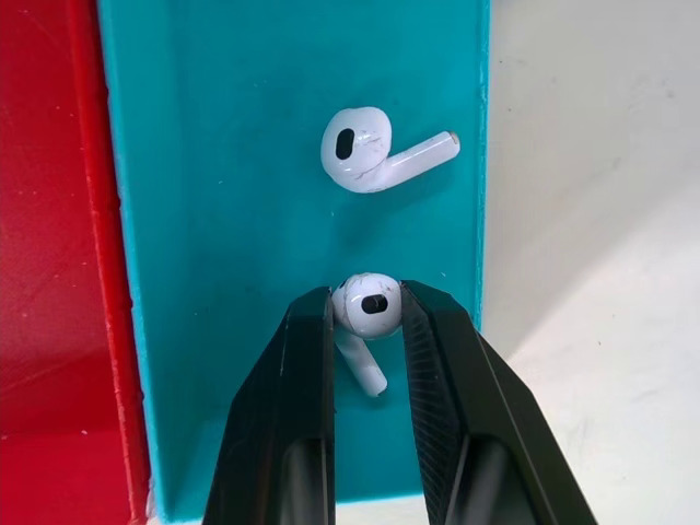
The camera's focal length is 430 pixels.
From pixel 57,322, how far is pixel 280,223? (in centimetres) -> 7.4
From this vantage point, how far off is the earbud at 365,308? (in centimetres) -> 9.4
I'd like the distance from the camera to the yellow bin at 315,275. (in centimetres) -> no yellow bin in view
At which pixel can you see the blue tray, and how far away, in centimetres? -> 218,218, 11.9 centimetres
